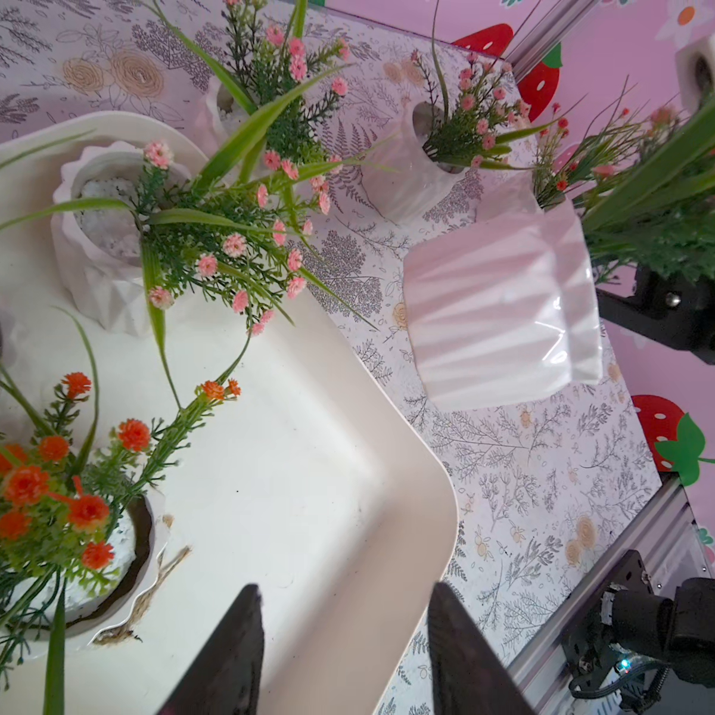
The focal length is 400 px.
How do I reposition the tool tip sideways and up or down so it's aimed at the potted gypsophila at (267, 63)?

4.7 cm to the left, 13.1 cm up.

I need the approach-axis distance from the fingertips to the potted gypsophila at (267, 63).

21.4 cm.

